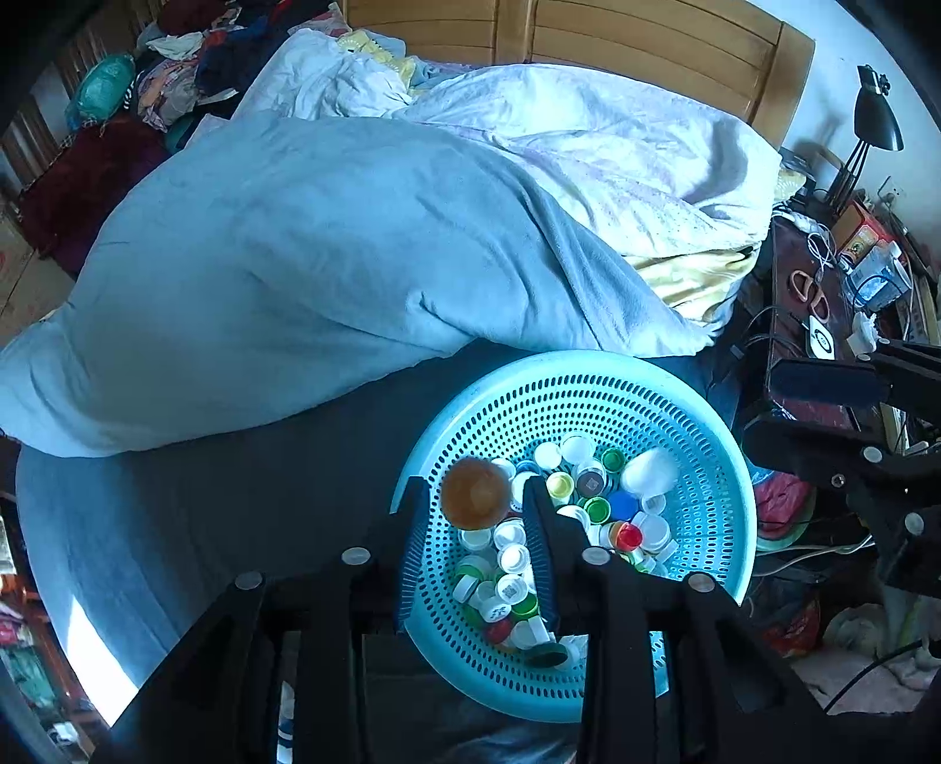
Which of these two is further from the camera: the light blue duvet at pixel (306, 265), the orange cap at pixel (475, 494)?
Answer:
the light blue duvet
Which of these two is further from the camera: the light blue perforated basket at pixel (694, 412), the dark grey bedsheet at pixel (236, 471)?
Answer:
the dark grey bedsheet
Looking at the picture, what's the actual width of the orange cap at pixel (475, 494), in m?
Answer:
about 0.023 m
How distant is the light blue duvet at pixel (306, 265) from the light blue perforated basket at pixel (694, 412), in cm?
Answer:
about 48.6 cm
